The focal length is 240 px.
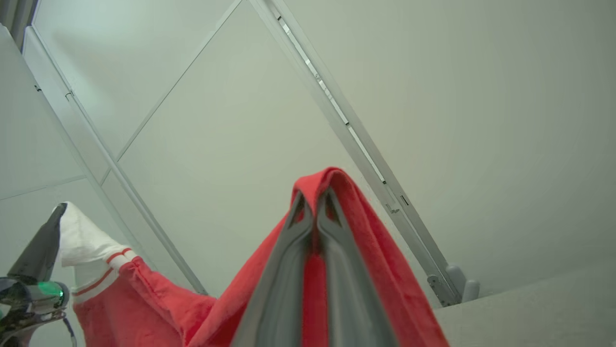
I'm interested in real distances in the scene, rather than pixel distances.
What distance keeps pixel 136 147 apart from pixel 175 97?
329 millimetres

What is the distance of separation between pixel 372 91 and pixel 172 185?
33.22 inches

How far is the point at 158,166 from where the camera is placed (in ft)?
3.162

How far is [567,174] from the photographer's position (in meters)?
0.541

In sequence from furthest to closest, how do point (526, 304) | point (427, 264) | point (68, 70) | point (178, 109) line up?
point (68, 70) → point (178, 109) → point (427, 264) → point (526, 304)

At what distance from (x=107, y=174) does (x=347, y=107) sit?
1.153m

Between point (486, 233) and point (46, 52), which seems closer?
point (486, 233)

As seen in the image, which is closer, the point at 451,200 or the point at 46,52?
the point at 451,200

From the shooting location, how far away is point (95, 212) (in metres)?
1.011

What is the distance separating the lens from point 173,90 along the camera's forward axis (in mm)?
839

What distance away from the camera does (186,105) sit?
833 millimetres

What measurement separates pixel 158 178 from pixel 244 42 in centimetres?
66.3

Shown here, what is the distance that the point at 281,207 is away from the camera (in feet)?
2.715

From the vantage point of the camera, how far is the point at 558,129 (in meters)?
0.528

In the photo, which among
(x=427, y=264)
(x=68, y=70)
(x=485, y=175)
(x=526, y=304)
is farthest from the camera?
(x=68, y=70)

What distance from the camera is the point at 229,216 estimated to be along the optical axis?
91.6 centimetres

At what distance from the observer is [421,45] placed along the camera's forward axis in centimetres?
58.9

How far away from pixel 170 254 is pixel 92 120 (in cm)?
70.7

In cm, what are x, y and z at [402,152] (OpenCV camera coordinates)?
(27.4, -5.5, 67.9)

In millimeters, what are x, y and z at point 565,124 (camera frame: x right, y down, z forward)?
(600, -111, 520)

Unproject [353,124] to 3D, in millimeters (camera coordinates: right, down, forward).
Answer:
(138, -138, 696)

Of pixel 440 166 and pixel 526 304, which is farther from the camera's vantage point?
pixel 440 166

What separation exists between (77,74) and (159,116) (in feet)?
1.695
